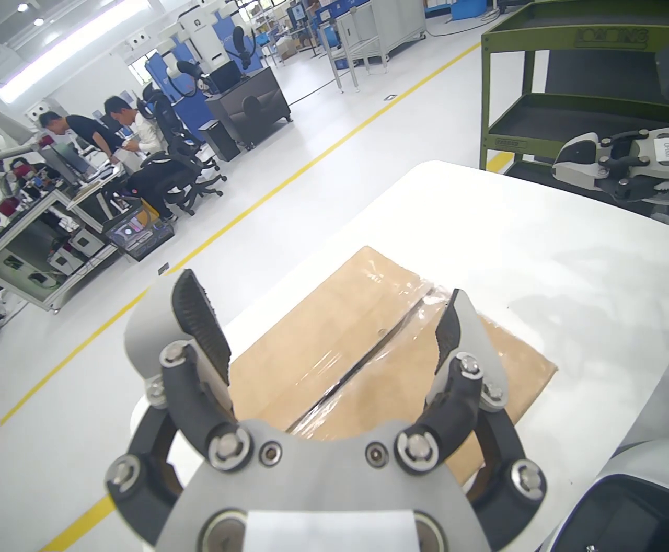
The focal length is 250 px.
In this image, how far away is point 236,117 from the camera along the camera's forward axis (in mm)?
3015

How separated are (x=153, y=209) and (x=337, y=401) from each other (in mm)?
3046

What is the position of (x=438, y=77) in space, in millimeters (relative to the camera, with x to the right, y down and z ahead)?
(1176, -2127, 2502)

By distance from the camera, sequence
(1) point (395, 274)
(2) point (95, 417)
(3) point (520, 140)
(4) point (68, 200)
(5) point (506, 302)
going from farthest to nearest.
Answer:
(4) point (68, 200) > (2) point (95, 417) > (3) point (520, 140) > (5) point (506, 302) > (1) point (395, 274)

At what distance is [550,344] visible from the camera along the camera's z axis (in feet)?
1.095

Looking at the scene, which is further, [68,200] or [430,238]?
[68,200]

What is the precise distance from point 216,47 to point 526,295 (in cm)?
402.5

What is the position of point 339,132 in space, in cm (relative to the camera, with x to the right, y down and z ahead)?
(13.5, -151.8, 254.6)

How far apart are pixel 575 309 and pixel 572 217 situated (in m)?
0.197

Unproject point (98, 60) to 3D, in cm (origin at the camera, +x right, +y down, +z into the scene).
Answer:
(-429.3, -411.8, 414.6)

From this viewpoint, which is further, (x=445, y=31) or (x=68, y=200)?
(x=445, y=31)

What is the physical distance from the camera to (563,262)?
0.390 m

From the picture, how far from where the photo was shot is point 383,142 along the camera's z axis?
6.827 ft

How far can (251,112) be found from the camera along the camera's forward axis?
304.8 cm

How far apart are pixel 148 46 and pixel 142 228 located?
187.50 inches

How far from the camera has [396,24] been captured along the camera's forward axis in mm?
3117

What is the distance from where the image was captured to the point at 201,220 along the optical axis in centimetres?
252.1

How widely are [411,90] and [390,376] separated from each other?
3214 millimetres

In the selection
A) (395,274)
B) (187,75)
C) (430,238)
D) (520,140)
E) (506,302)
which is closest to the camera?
(395,274)

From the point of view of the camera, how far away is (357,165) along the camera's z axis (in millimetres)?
2012

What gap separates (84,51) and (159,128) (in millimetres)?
4441

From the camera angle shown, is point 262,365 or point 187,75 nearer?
point 262,365

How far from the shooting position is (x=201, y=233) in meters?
2.331
